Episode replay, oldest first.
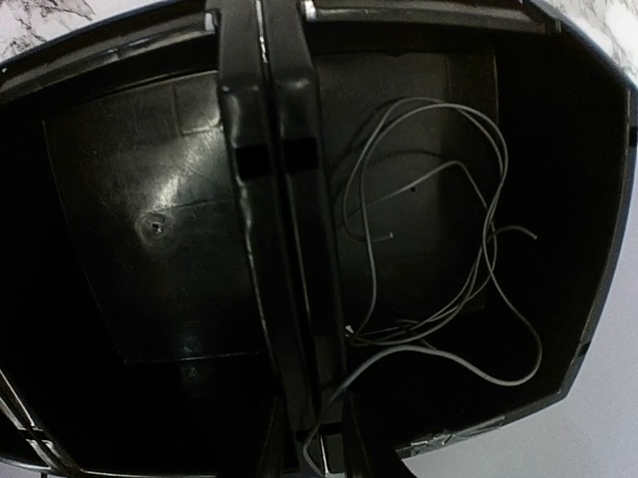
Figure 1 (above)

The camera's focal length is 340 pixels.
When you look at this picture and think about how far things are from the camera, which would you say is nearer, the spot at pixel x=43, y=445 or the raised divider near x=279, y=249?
The raised divider near x=279, y=249, by the look of it.
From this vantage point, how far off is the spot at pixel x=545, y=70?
Somewhere near 10.5 cm.
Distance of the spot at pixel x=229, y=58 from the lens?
Approximately 6.6 cm.
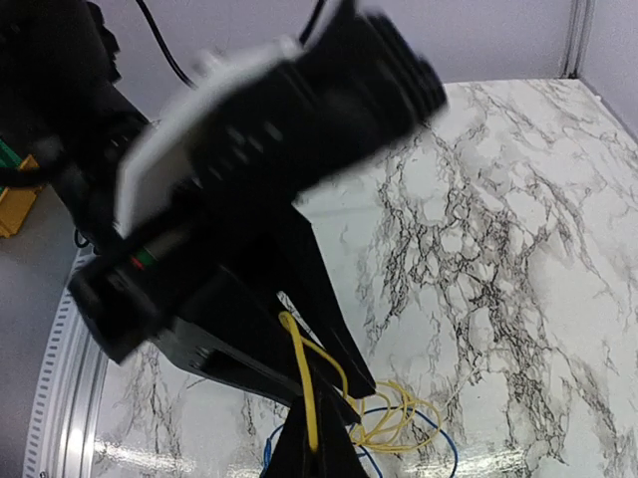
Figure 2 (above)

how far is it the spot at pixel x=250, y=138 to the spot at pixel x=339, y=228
Looks like 29.6 cm.
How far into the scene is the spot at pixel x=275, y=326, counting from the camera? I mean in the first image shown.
About 8.2 cm.
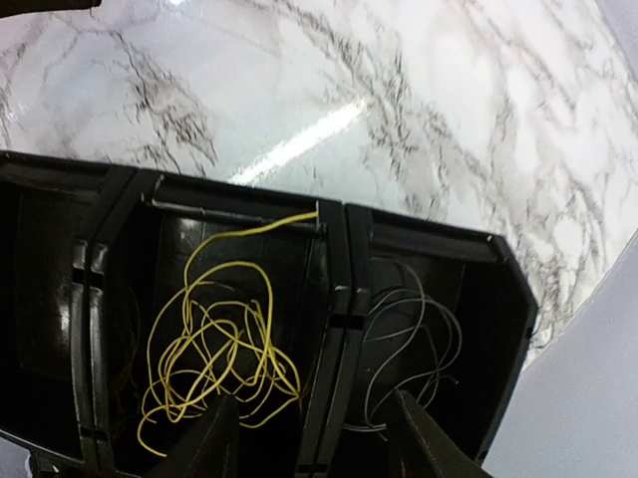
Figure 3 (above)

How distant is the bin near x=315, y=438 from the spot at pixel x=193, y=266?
Roughly 13.0 cm in a straight line.
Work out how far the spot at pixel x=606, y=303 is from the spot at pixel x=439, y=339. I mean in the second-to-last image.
Just about 17.3 cm.
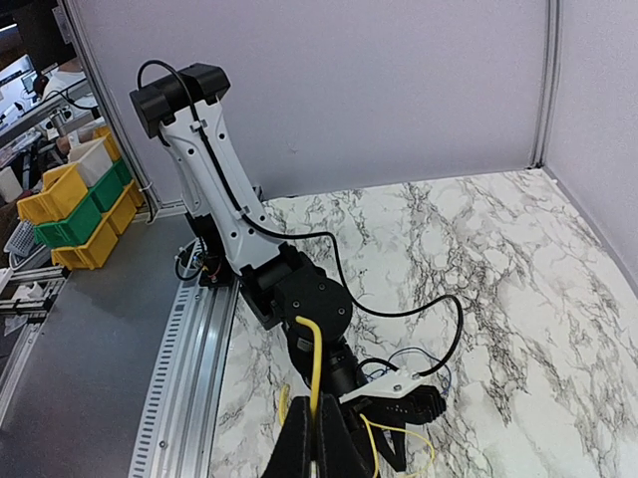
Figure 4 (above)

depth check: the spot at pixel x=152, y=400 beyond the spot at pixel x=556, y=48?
No
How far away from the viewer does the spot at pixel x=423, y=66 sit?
I'd estimate 64.4 cm.
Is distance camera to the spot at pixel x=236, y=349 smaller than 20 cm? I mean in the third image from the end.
Yes
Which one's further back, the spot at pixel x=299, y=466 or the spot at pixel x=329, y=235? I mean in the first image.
That's the spot at pixel x=299, y=466.
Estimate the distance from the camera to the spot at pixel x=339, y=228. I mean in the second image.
Maybe 35.2 cm.
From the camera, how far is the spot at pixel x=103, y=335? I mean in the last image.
It's roughly 56.8 cm from the lens.
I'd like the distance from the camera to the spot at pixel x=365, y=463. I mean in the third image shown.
I'd estimate 19.1 cm.
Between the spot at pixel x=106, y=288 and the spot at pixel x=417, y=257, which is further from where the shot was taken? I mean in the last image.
Probably the spot at pixel x=106, y=288.
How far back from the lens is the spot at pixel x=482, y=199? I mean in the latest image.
Depth: 66.0 cm.
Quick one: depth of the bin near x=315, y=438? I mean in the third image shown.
Around 15.4 cm.
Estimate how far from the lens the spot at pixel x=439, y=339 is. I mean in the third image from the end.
It's about 26.2 cm away.
